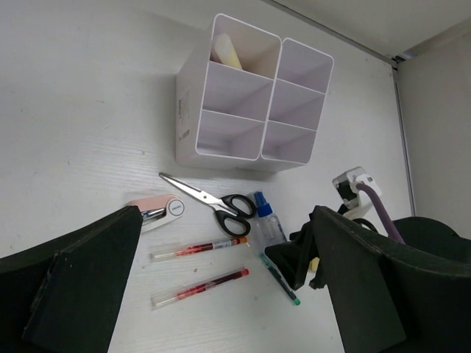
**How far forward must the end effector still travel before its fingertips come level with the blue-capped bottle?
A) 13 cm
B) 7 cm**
A

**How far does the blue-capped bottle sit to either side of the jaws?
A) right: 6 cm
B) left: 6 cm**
A

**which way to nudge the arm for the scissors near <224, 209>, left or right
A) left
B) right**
A

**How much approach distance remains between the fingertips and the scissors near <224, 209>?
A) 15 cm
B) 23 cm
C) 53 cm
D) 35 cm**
A

